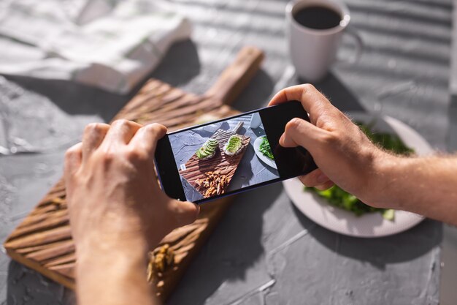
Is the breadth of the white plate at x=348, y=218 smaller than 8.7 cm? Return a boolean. False
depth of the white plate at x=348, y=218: 101.4 cm.
